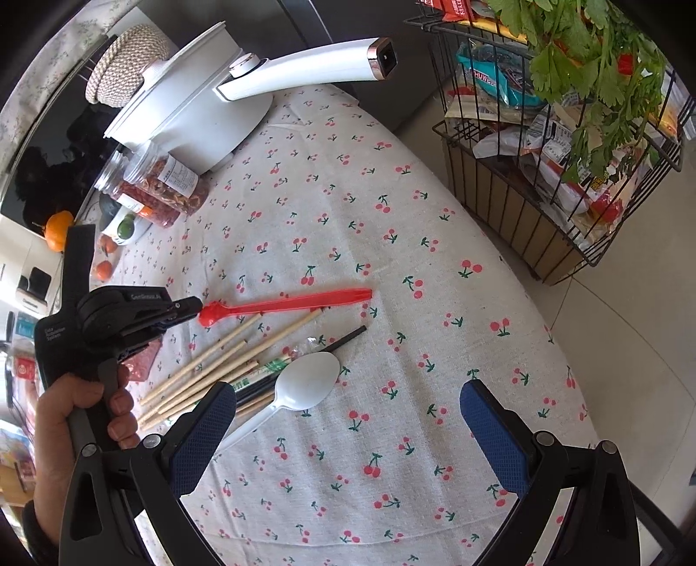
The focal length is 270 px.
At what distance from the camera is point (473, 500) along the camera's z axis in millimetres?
123

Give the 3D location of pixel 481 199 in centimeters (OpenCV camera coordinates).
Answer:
(21.6, -17.6, 37.9)

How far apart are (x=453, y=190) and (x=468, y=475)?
47.5cm

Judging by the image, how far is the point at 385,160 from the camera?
0.219 metres

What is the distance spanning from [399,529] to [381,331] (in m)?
0.143

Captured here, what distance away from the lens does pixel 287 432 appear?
0.612 ft

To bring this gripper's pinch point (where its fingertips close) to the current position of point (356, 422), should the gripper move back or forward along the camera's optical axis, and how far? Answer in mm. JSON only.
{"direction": "forward", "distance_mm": 41}

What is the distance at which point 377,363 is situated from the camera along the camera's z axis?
0.177m

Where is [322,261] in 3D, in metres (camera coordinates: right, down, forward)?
(-0.023, -0.036, 0.215)

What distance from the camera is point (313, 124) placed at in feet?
0.889

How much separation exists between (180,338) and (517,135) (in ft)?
1.450

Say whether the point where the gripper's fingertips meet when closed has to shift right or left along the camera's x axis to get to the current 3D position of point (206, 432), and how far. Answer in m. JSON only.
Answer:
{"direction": "left", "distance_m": 0.053}

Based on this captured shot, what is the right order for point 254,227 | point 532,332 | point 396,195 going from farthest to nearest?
point 254,227 → point 396,195 → point 532,332

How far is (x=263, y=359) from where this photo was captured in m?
0.211

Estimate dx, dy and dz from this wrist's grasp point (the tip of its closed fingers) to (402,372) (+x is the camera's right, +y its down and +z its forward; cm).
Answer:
(3.3, 0.6, 4.0)

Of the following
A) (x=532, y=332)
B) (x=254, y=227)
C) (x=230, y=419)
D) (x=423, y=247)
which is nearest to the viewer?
(x=230, y=419)

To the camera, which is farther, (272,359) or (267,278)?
(267,278)

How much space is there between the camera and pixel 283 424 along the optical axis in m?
0.189

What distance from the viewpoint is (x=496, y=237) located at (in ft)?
1.467

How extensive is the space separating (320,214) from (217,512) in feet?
1.024

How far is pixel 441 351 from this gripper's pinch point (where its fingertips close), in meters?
0.066

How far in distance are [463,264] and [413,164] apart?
108mm

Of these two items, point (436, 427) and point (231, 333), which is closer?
point (436, 427)

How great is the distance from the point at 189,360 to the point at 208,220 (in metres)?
0.171

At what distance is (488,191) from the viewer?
343 mm

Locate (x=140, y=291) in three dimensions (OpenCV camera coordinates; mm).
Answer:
(-143, -10, 142)

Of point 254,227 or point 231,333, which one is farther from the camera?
point 254,227
